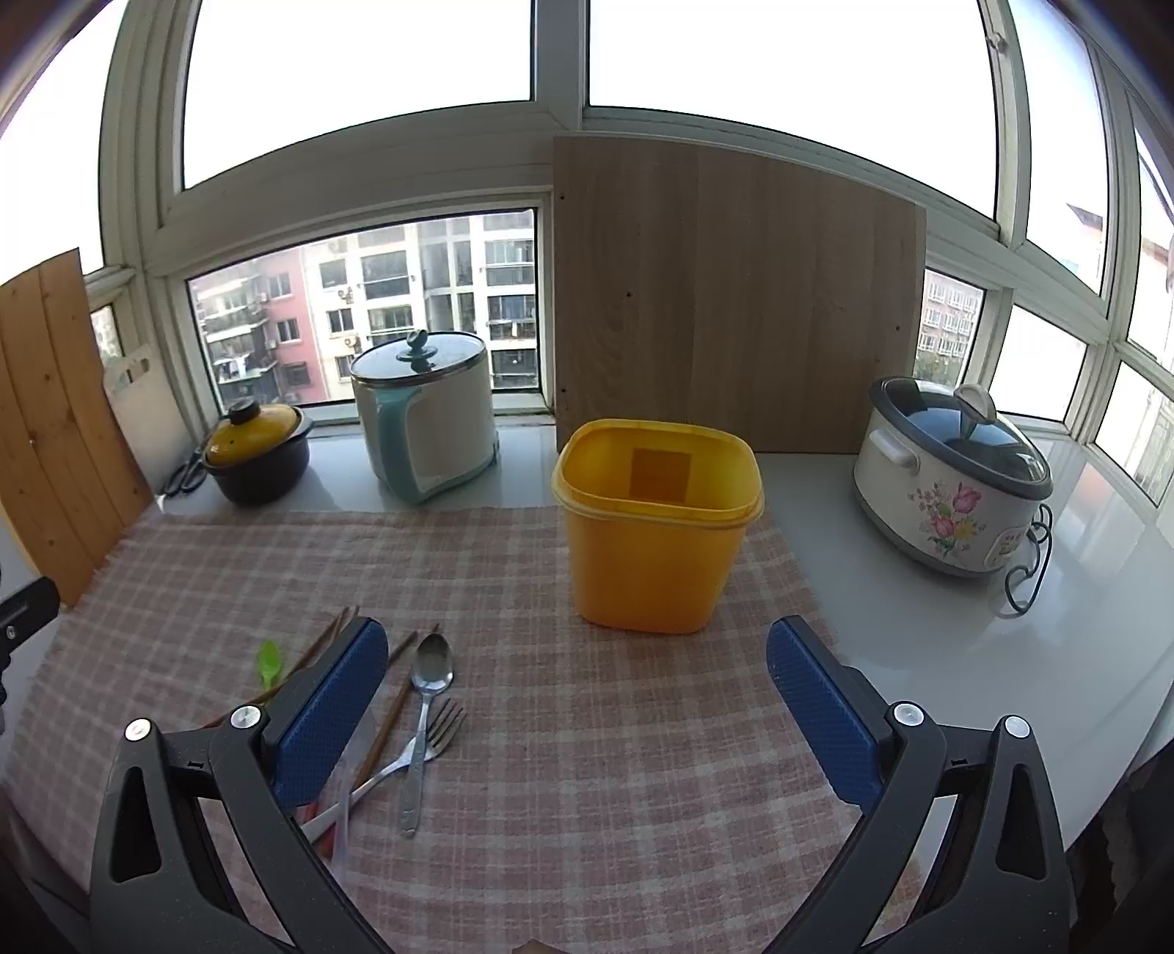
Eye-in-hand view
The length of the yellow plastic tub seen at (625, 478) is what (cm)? Roughly 17 centimetres.
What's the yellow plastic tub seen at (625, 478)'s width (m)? Roughly 0.12 metres.
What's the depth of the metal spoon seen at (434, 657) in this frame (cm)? Roughly 33 centimetres.
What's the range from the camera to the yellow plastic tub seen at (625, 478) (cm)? Roughly 39 centimetres.
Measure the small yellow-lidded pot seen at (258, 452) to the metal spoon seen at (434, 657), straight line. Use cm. Roughly 36 centimetres.
